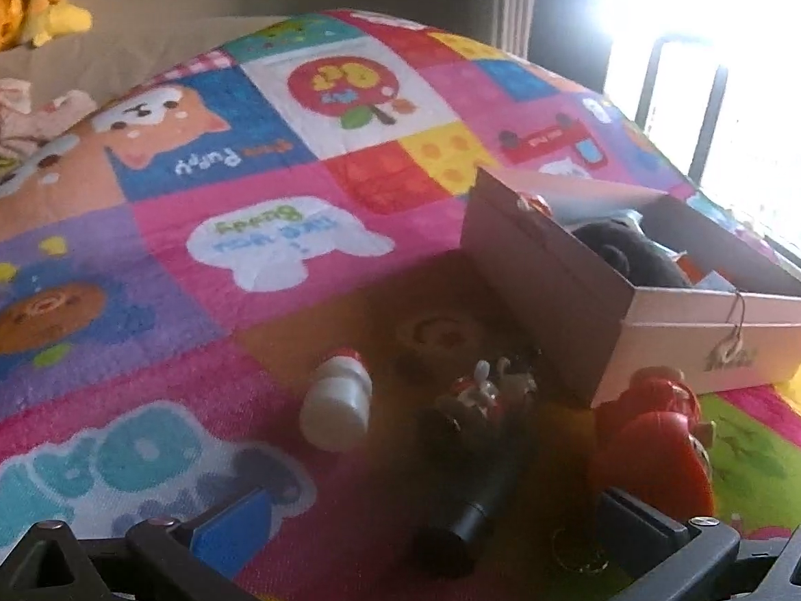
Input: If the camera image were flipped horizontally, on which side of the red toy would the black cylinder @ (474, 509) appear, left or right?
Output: Right
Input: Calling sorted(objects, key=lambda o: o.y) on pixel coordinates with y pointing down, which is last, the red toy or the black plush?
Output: The red toy
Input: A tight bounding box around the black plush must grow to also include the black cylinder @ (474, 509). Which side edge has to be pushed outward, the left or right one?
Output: Left
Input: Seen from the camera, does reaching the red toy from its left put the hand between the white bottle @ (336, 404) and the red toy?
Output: Yes
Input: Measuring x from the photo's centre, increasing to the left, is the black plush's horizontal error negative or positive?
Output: Negative
